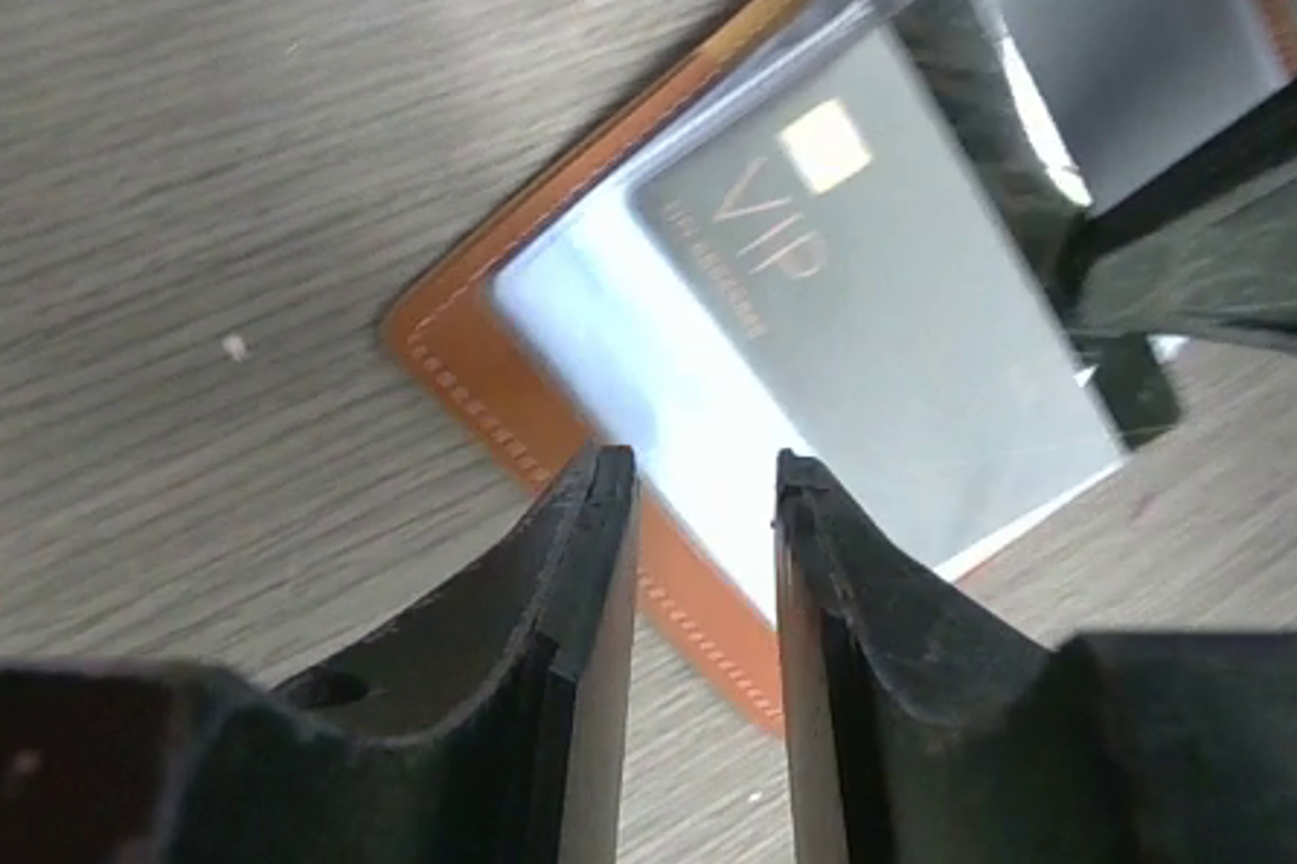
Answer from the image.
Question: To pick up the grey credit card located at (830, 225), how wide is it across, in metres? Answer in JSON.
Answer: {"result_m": 0.041}

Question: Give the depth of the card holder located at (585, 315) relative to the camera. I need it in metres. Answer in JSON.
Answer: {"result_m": 0.158}

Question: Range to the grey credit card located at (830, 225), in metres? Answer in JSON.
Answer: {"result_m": 0.161}

